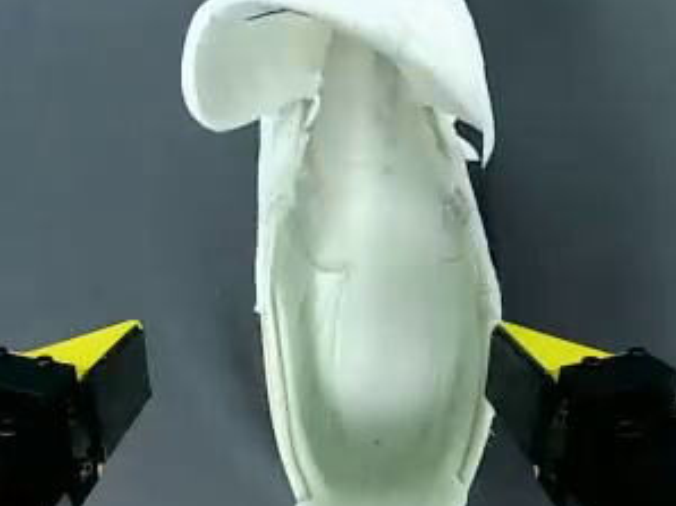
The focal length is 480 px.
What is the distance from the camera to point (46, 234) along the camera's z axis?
0.246 metres

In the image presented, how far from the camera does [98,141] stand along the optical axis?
24.6 cm

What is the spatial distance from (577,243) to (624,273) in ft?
0.115

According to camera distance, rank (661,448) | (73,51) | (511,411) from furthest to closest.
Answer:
(73,51) > (511,411) > (661,448)

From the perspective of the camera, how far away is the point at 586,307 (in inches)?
9.05

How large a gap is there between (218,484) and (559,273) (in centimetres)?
21.1

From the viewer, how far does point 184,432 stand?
239mm

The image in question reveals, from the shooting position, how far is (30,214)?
248 mm

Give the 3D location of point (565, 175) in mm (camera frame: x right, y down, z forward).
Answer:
(121, -36, 232)

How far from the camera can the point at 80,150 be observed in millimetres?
247

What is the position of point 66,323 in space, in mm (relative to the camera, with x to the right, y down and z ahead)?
(-154, 48, 244)

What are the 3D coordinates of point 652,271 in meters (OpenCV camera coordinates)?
(0.175, 0.019, 0.228)

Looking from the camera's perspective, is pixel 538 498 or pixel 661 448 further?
pixel 538 498

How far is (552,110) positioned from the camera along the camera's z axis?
23.3 centimetres

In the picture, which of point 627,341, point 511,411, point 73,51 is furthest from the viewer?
point 73,51

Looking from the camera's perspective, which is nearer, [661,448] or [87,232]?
[661,448]

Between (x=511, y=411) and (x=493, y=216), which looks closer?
(x=511, y=411)

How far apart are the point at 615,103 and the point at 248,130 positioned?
20.8cm

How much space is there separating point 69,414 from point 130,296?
186 millimetres

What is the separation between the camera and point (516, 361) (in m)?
0.098

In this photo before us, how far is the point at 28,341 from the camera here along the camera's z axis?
24.5cm

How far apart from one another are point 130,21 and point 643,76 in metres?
0.317
